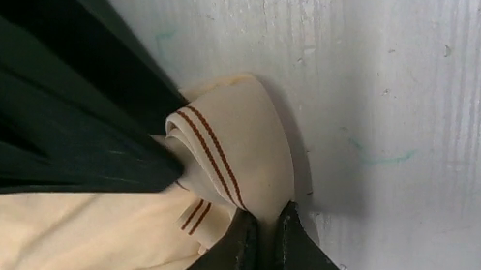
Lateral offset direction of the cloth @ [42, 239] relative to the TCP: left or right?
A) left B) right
A) left
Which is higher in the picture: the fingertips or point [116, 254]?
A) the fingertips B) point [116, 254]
A) the fingertips
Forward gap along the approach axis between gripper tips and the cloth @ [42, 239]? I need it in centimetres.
0.8 centimetres
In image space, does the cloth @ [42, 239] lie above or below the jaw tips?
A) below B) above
A) below
